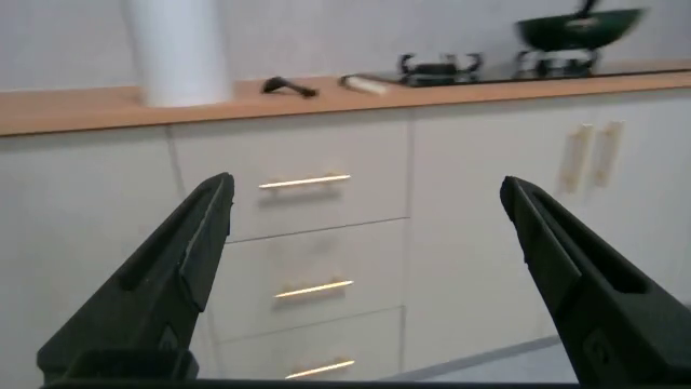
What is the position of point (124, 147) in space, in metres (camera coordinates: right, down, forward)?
(-0.350, -0.073, 0.563)

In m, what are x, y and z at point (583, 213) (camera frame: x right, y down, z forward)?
(0.622, 0.052, 0.907)

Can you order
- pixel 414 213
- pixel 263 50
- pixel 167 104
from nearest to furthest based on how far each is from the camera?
pixel 167 104
pixel 414 213
pixel 263 50

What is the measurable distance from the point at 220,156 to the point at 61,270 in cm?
35.0

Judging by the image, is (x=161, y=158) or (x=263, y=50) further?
(x=263, y=50)

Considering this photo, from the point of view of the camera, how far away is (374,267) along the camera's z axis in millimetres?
808

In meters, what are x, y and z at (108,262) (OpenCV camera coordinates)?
(-0.425, 0.125, 0.636)

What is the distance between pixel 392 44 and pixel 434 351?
98.1 cm

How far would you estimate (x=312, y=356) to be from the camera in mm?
885

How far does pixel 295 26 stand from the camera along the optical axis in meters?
1.094

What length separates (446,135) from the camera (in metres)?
0.724

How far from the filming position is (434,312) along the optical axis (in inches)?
37.01

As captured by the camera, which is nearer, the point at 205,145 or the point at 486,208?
the point at 205,145

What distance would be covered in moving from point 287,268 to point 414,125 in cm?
39.1

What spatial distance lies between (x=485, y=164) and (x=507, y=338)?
1.958ft

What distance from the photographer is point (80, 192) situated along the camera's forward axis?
0.573 meters

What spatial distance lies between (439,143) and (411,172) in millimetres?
83

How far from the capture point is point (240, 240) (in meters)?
0.688

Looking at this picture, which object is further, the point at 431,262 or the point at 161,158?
the point at 431,262

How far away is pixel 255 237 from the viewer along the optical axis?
0.695 meters

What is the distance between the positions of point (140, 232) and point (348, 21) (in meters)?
0.883

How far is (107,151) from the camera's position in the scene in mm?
559

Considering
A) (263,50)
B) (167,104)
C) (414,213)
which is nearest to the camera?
(167,104)
